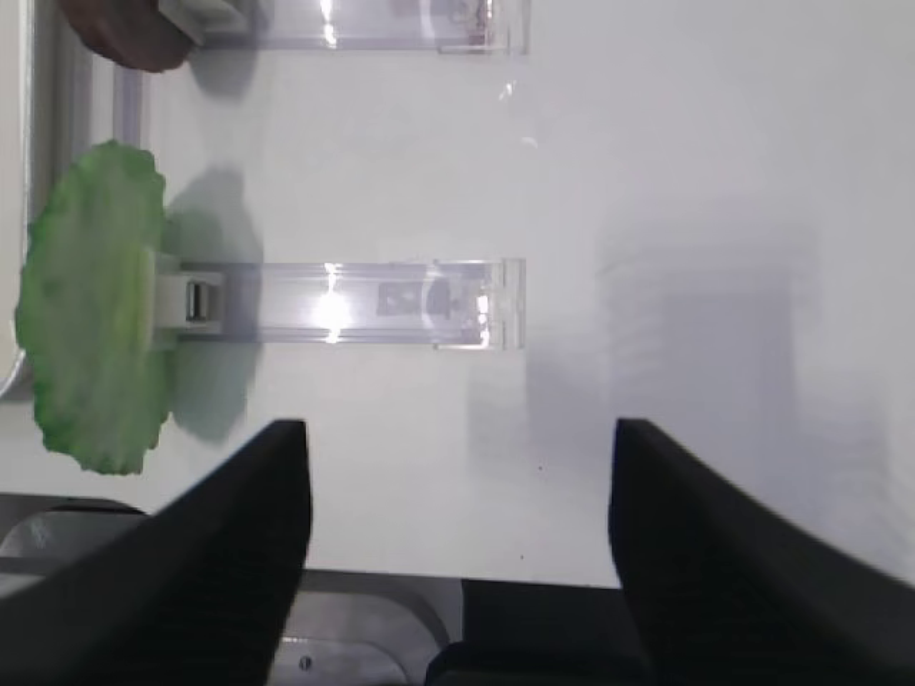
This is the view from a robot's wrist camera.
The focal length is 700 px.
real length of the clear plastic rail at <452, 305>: 14.4 centimetres
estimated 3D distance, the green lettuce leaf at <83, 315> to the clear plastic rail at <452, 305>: 13.8 centimetres
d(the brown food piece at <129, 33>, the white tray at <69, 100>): 8.5 centimetres
